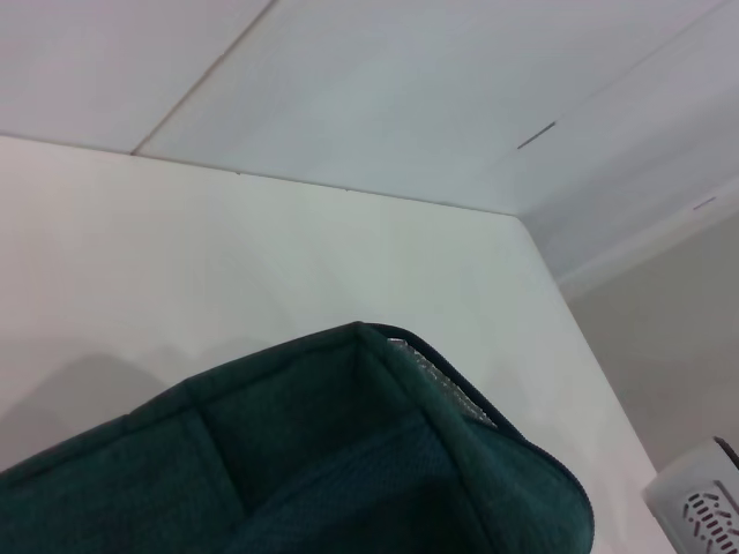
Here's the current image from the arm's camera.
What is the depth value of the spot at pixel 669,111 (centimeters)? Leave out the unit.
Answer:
76.7
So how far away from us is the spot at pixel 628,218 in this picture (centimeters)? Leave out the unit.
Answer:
115.5
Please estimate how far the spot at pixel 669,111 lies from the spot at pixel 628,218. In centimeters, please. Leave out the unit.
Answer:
41.0
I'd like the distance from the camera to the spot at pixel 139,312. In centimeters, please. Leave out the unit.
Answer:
40.3
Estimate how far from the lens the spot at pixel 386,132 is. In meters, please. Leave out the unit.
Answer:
0.558
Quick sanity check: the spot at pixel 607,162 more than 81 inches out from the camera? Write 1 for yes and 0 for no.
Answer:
0
